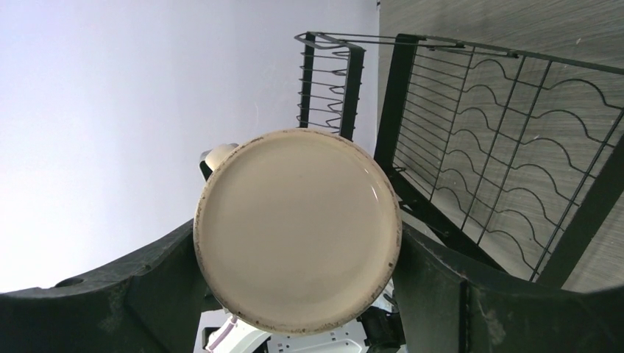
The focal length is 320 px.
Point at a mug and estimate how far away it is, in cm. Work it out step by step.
Location: (297, 223)
Edge pixels: (193, 231), (401, 231)
Size in the image = 401 - 193 = 208 px
Physical size ≈ 7.0 cm
Depth = focal length * physical size / size in the image = 320 * 7.0 / 208 = 10.8 cm
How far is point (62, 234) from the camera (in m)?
0.752
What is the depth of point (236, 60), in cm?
77.2
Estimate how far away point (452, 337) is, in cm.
7.5
